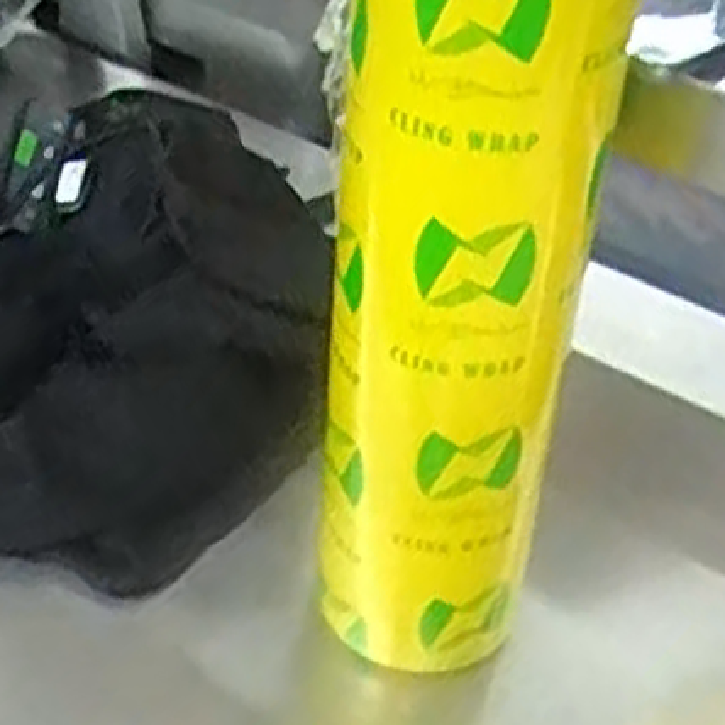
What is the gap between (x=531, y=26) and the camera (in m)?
0.434

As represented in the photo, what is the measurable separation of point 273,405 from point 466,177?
27.4 cm

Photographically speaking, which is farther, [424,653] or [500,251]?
[424,653]

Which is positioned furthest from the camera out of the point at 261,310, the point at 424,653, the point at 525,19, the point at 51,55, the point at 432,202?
the point at 51,55

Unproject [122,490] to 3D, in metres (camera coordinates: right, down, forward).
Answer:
(-0.132, 0.071, 0.715)

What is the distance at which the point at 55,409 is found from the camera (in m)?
0.722

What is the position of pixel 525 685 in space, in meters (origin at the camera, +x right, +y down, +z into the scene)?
(0.083, 0.165, 0.699)

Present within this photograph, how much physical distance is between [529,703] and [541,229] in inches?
11.76

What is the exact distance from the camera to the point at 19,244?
81.4 cm

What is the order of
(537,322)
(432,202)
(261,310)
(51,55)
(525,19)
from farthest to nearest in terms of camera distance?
(51,55), (261,310), (537,322), (432,202), (525,19)

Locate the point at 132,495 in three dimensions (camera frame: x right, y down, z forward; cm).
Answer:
(-12.6, 7.3, 71.5)

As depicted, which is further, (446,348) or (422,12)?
(446,348)

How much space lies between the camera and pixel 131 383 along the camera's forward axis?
729 mm

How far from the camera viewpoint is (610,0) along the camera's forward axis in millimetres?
444

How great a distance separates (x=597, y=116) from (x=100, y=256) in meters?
0.382

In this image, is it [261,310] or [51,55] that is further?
[51,55]

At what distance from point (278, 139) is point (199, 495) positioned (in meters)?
0.370

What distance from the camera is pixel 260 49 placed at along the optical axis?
1.170m

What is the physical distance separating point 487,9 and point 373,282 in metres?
0.133

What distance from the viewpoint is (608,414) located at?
86.4 cm

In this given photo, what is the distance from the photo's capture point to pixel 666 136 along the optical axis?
2.010 feet

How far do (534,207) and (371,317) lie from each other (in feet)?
0.290

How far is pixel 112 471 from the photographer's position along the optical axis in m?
0.717
